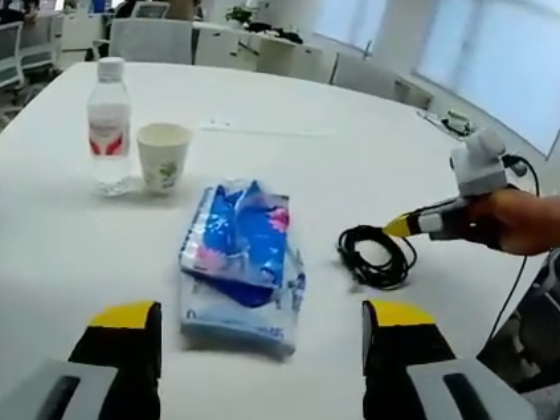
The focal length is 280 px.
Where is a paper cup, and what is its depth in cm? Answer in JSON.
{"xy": [155, 154], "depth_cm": 31.8}
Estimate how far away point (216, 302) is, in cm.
24.0
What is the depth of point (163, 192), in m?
0.357
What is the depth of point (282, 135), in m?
0.614
